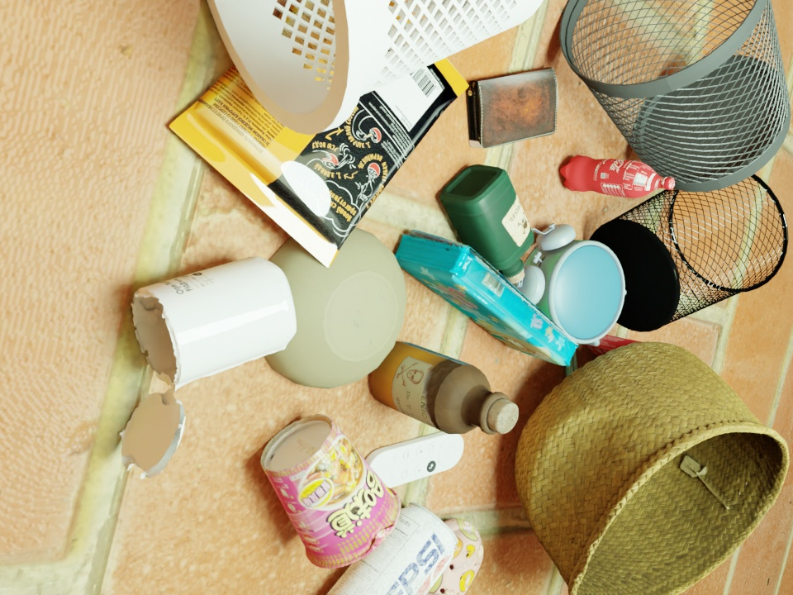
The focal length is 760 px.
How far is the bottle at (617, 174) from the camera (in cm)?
86.2
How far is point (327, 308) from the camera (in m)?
0.65
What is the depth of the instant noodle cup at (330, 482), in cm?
67.7
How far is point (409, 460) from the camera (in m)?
0.80
